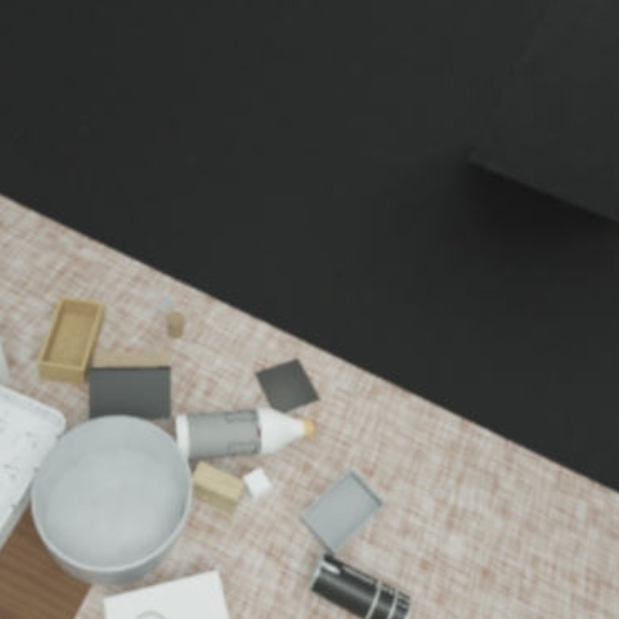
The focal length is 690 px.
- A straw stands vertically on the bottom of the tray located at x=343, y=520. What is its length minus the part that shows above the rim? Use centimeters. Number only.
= 1.5
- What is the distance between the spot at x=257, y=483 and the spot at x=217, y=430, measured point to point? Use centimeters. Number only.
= 9.6
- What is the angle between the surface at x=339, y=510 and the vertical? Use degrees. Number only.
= 90
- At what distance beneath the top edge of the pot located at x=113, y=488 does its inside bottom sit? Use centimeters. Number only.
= 9.0
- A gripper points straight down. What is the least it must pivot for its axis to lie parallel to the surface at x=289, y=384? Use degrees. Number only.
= 90
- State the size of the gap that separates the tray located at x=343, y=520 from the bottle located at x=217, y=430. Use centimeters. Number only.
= 7.2
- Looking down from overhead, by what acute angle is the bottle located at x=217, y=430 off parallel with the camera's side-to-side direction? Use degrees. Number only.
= 11
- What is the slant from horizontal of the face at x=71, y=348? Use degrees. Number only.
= 0
